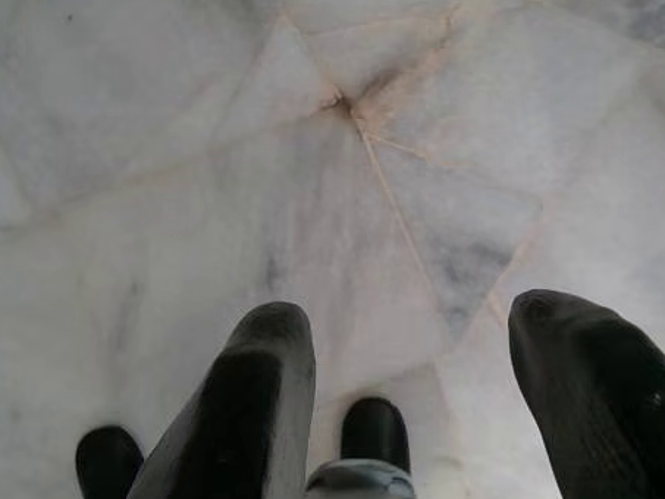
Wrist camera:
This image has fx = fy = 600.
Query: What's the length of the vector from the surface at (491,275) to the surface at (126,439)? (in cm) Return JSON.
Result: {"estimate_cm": 43.3}
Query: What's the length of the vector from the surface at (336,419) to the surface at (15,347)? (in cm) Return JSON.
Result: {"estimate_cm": 37.5}
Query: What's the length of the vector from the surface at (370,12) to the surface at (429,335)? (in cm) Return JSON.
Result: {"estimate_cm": 39.0}
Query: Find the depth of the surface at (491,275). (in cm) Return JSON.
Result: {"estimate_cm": 64.6}
